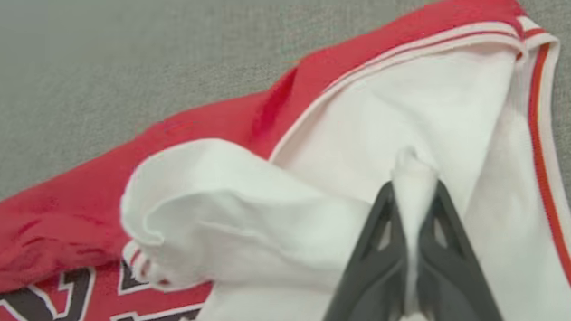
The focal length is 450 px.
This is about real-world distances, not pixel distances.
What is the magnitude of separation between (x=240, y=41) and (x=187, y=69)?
0.034m

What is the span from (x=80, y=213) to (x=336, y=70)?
136 millimetres

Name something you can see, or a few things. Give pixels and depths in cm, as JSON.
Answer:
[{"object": "garment", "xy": [42, 320], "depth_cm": 23.7}]

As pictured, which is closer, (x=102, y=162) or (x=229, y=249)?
(x=229, y=249)

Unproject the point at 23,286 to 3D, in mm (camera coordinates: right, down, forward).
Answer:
(-123, 60, 247)

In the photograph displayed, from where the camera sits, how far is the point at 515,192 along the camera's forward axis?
0.128m

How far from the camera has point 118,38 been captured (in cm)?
32.5

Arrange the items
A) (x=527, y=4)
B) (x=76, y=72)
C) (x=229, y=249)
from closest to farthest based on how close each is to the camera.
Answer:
(x=229, y=249), (x=527, y=4), (x=76, y=72)

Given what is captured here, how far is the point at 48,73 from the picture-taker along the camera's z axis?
355mm

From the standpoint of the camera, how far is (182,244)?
0.147 m

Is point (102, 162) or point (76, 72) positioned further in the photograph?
point (76, 72)

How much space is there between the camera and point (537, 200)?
130 mm

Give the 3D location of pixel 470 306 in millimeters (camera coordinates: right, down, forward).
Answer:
(29, 23, 66)

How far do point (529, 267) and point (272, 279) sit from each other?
8.2 centimetres

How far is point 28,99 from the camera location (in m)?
0.352

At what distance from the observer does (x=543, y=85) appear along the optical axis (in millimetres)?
148

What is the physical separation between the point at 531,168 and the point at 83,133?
24.9 cm

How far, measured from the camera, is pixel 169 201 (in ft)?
0.439
